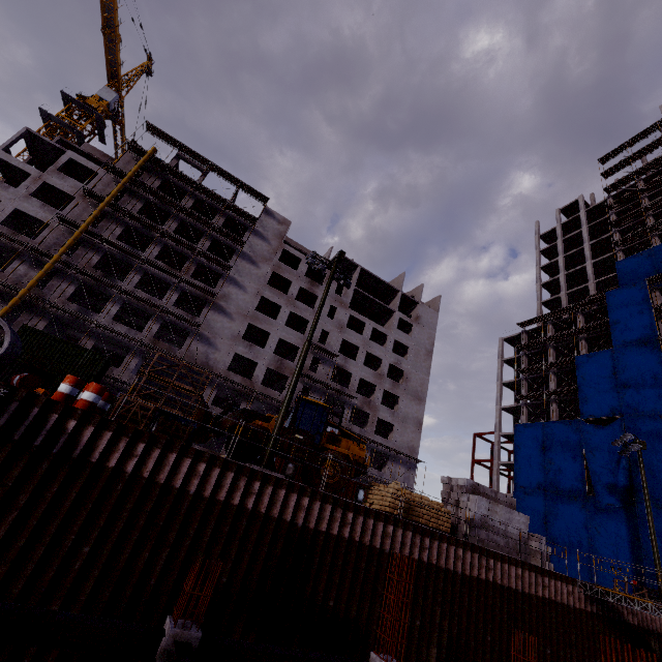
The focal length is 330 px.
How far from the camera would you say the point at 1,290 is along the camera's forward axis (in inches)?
1137

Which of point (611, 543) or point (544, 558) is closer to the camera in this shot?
point (544, 558)

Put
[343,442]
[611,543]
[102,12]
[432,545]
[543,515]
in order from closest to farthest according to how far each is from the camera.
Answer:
[432,545]
[343,442]
[611,543]
[543,515]
[102,12]

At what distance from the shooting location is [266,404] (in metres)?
37.0

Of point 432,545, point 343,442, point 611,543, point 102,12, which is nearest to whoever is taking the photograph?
point 432,545

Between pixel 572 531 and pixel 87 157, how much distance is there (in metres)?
68.6

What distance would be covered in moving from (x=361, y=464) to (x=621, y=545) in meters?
30.6

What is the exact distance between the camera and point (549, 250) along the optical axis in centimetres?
6141

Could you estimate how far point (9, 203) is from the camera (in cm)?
3117

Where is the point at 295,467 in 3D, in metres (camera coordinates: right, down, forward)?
(-3.05, 11.61, 28.25)

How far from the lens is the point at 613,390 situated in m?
35.7

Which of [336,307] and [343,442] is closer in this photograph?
[343,442]

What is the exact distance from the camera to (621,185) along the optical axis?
173 ft

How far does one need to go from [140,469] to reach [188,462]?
1391 millimetres

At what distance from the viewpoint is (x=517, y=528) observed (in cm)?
1772

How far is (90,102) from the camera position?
49312 mm

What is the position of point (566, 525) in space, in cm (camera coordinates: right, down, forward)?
(2404, 1992, 3381)

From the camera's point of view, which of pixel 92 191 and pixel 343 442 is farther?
pixel 92 191

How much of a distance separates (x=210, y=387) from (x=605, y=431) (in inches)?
1628

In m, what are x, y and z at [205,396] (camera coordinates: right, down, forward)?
(-12.93, 6.76, 34.06)

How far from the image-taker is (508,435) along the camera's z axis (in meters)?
46.8

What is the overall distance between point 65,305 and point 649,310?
59.7 metres

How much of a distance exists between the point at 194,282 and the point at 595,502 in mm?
46312
